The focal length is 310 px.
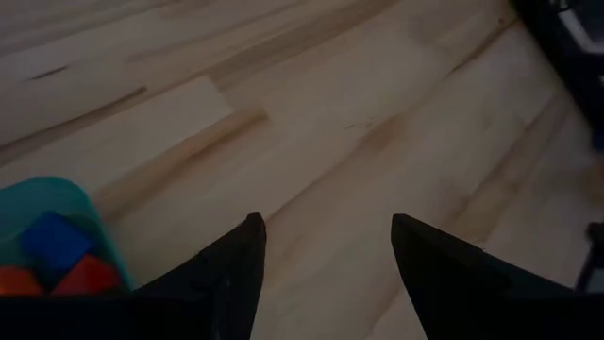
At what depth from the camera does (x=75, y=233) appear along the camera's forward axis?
17.8 cm

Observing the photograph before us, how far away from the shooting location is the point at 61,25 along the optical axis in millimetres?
232

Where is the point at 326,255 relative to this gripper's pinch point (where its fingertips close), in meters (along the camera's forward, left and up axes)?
(0.168, -0.010, -0.056)

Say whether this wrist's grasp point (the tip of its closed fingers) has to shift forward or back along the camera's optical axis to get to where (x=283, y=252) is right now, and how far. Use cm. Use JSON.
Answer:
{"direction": "forward", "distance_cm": 15.2}

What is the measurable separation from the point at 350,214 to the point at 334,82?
0.461 feet

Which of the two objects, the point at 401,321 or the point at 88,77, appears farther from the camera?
the point at 401,321

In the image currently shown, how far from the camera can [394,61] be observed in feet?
1.218

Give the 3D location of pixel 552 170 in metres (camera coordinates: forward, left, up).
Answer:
(0.458, -0.377, 0.003)

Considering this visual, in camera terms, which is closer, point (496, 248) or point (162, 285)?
point (162, 285)

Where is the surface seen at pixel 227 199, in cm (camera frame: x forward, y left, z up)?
(25.3, 6.3, -2.2)

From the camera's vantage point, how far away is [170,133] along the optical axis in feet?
0.807

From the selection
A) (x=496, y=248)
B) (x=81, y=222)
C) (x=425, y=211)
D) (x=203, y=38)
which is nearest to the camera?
(x=81, y=222)

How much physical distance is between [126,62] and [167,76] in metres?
0.031

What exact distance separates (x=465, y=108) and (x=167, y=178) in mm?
375

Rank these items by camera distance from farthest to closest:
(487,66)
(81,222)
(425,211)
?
(487,66)
(425,211)
(81,222)

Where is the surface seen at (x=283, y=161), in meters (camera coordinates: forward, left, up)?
(0.281, 0.019, 0.011)

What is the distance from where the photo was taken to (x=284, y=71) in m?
0.304

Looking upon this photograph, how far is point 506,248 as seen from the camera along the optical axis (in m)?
0.377

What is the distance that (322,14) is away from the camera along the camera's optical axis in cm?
34.1

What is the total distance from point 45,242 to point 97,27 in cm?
17.1

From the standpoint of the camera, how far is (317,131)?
0.996 feet

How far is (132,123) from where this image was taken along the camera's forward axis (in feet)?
0.775

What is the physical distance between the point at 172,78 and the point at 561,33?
25.02 inches

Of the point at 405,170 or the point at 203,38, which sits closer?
the point at 203,38

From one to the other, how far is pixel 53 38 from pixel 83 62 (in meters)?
0.026

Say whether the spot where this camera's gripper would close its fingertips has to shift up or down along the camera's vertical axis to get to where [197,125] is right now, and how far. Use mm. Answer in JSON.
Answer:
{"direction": "up", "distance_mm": 59}

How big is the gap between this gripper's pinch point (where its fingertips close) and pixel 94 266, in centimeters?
15.4
